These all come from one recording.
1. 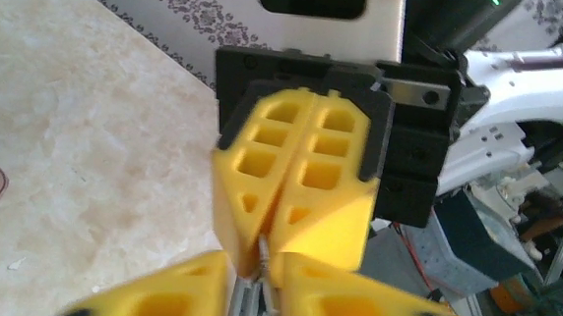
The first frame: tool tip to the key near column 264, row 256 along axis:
0.01m.
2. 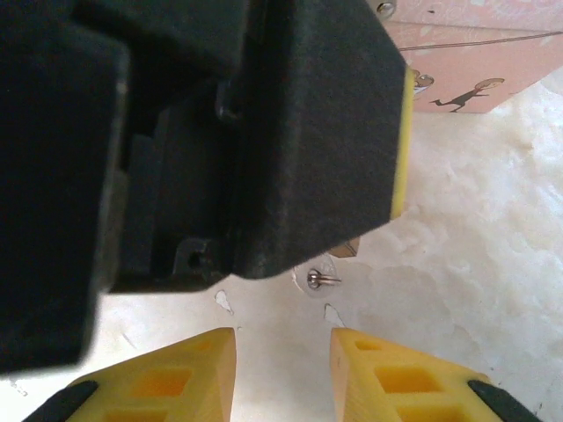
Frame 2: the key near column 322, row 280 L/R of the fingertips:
Right.
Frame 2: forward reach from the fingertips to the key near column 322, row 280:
0.07m.
